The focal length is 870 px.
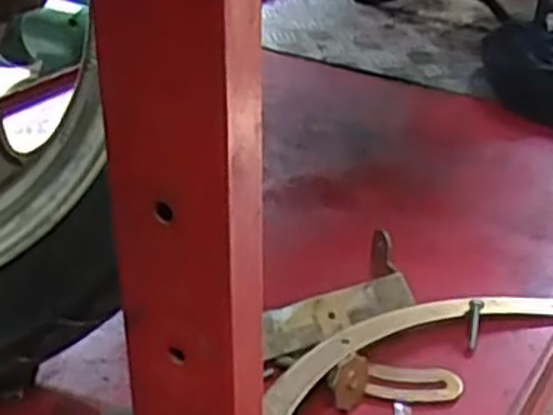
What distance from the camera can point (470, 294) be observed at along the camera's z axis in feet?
1.975

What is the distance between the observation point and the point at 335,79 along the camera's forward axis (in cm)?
100.6

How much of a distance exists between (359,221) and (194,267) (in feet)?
1.567

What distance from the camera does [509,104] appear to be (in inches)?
37.09

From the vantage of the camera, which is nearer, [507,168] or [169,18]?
[169,18]

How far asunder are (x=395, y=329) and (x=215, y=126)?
366mm

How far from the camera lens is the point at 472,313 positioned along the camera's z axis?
0.584 meters

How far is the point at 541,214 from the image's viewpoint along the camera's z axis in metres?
0.737

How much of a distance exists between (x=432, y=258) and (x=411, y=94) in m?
0.367

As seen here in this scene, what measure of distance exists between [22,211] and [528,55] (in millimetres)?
665

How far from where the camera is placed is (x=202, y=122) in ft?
0.716

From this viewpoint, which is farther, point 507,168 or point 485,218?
point 507,168

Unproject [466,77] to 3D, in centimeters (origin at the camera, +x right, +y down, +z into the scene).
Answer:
(22.7, -15.5, 103.0)

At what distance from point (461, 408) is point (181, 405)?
28.3 centimetres

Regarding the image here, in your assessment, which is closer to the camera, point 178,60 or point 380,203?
point 178,60

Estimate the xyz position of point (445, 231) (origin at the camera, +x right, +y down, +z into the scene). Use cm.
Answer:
(13.7, 2.0, 69.7)

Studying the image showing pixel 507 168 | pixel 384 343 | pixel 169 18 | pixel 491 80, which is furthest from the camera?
pixel 491 80

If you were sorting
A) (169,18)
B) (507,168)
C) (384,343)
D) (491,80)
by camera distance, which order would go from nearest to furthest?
(169,18) < (384,343) < (507,168) < (491,80)

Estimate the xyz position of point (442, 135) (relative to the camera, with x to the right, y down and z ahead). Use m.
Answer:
(0.171, -0.074, 0.886)

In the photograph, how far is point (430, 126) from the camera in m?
0.913

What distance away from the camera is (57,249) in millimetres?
476

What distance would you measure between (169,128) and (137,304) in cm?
6.3

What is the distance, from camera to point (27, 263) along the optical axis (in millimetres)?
475
